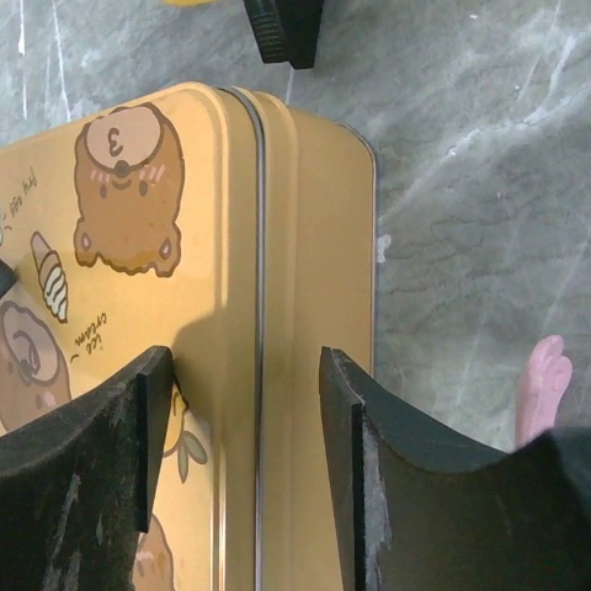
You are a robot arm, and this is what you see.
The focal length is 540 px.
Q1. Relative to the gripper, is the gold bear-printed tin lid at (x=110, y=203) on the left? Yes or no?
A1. yes

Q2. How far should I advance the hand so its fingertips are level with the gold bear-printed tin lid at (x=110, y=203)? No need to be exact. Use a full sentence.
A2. Along the gripper's pointing direction, the gold bear-printed tin lid at (x=110, y=203) lies ahead of the fingertips by 2 inches.

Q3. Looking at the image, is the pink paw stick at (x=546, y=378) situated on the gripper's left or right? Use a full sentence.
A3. With the gripper as reference, the pink paw stick at (x=546, y=378) sits to the right.

